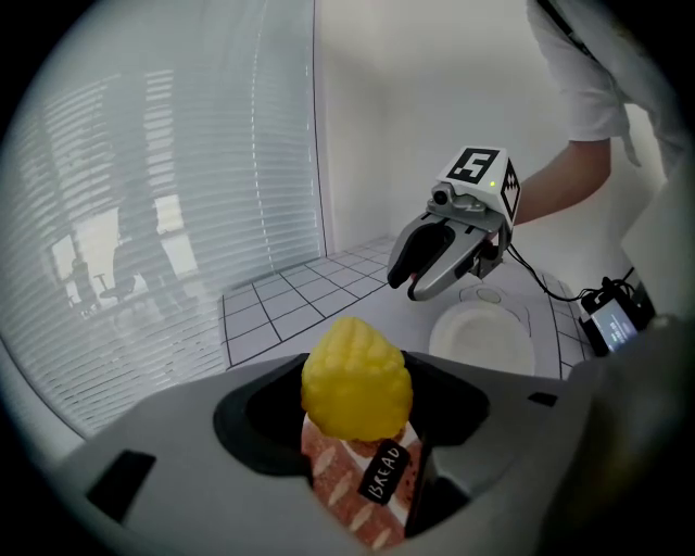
Between point x=254, y=207 and point x=400, y=219, the one that lies farther from the camera is point x=400, y=219.
Between point x=407, y=127 and point x=280, y=302, the one that lies farther from the camera is point x=407, y=127.
Between point x=286, y=324 and point x=490, y=356, the one that lies farther from the camera is point x=286, y=324.
